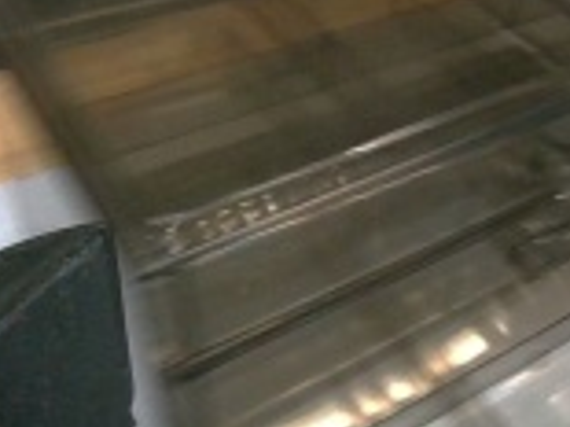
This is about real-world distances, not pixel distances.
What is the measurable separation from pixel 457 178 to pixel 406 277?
2.9 centimetres

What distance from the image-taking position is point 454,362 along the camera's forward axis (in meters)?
0.232

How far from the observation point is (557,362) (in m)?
0.251

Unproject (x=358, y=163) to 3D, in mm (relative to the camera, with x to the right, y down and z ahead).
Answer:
(16, -10, 166)

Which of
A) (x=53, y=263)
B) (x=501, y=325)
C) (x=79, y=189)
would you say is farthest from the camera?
(x=501, y=325)

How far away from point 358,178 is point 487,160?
0.121 ft

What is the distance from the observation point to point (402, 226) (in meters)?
0.181

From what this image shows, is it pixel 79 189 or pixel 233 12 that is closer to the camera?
pixel 79 189

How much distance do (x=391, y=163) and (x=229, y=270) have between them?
40 mm

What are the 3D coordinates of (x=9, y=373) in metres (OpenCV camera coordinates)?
(-0.023, 0.014, 0.074)

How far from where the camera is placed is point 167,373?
0.553 feet

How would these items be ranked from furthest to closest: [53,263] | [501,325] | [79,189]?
[501,325] → [79,189] → [53,263]

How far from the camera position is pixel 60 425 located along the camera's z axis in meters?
0.082

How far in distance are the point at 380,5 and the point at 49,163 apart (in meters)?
0.153

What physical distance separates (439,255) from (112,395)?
120 millimetres

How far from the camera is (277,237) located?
0.526 ft

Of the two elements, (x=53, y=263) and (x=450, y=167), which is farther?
(x=450, y=167)

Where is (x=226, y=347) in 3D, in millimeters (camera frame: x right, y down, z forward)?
(-11, 28, 173)

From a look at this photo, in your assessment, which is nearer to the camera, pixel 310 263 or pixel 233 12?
pixel 310 263

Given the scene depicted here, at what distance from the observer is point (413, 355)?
0.221m

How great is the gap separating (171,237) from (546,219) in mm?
112

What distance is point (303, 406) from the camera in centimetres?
20.2

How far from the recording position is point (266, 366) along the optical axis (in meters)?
0.184
